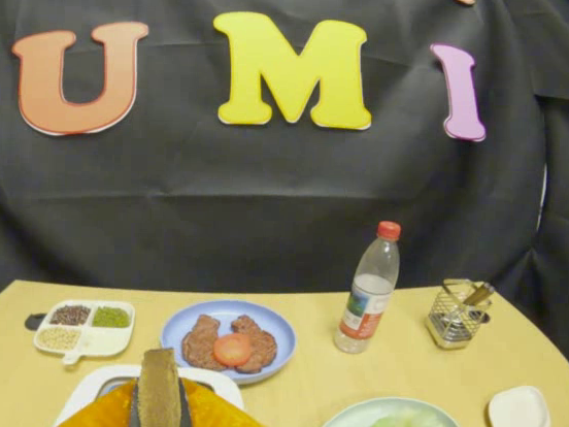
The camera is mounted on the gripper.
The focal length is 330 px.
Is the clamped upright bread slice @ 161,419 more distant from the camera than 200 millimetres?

No

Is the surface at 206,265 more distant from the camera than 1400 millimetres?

No

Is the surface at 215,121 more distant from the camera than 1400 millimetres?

No

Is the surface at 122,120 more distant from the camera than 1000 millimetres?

No

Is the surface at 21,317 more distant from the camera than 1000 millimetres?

No

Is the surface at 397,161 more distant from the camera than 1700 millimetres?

No

